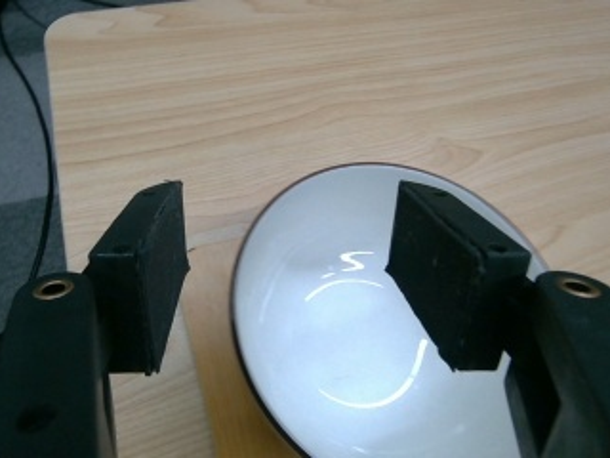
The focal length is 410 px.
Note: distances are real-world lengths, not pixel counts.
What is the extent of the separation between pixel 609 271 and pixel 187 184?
9.61 inches

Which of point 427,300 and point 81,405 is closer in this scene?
point 81,405

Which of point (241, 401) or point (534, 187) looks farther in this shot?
point (534, 187)

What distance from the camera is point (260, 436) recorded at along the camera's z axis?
17.3 cm

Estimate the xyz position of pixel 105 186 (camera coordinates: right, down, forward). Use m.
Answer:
(-0.111, -0.024, 0.219)

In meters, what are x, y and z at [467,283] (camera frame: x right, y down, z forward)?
(0.031, 0.010, 0.082)

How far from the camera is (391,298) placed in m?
0.209

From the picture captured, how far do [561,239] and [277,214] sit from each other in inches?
7.55

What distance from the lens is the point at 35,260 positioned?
2.616ft

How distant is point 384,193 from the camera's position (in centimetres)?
17.6

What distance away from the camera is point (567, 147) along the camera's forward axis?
0.296m

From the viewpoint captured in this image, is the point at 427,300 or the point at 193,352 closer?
the point at 427,300

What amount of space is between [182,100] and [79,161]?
0.075 metres

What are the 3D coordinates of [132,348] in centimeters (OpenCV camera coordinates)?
(-3.4, 2.4, 7.9)

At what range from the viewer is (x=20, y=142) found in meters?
0.920

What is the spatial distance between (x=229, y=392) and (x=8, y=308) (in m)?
0.792

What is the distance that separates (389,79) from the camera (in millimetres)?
301

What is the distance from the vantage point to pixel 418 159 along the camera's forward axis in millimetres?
268

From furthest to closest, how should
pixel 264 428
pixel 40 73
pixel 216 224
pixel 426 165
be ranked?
pixel 40 73 → pixel 426 165 → pixel 216 224 → pixel 264 428

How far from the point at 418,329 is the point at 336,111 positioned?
0.148m

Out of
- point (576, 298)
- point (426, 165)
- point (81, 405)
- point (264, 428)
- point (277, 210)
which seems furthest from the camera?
point (426, 165)

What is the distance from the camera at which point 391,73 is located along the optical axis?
304 mm

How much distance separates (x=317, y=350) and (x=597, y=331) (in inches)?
5.31
